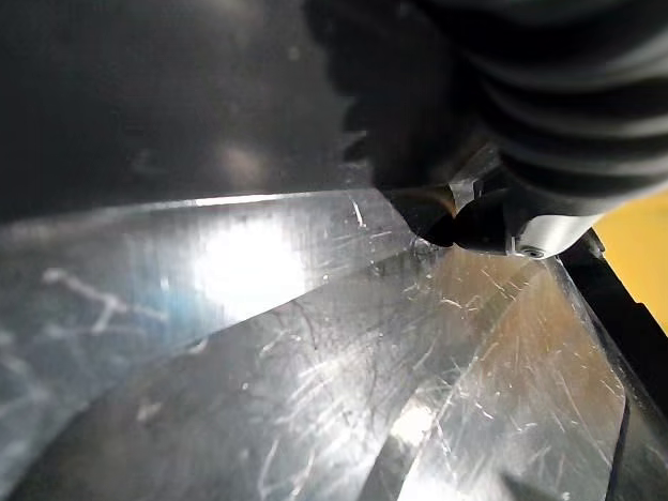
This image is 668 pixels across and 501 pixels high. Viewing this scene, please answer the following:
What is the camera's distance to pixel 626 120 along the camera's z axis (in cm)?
3.9

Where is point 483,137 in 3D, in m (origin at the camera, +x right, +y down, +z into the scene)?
(0.032, -0.024, 0.069)

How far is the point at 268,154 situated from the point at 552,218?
0.06 m

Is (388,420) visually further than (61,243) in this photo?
Yes

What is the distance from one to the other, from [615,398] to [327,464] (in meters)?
0.15

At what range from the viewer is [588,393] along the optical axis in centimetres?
12.5

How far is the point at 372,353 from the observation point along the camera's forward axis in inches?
2.79

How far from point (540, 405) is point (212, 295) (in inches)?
4.50

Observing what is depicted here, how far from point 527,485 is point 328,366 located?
3.05 inches

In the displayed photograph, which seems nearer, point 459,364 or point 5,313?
point 5,313

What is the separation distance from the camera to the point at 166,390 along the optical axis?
1.87 inches

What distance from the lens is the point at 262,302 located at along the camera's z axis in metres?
0.06

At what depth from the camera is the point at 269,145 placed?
0.166 ft

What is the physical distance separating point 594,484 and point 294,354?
0.12 meters

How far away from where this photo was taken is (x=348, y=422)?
6.2 cm

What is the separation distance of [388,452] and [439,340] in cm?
3.2

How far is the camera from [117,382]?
0.04 meters

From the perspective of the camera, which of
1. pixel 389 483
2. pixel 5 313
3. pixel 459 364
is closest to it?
pixel 5 313

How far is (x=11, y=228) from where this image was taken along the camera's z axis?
0.04 m

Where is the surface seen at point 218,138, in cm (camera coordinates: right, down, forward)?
(-1.6, -1.6, 4.6)

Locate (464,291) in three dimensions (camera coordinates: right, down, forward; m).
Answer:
(0.041, 0.013, 0.099)

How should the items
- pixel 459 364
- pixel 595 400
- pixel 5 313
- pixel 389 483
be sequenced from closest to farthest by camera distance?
pixel 5 313 < pixel 389 483 < pixel 459 364 < pixel 595 400

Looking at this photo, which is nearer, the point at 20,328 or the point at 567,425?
the point at 20,328
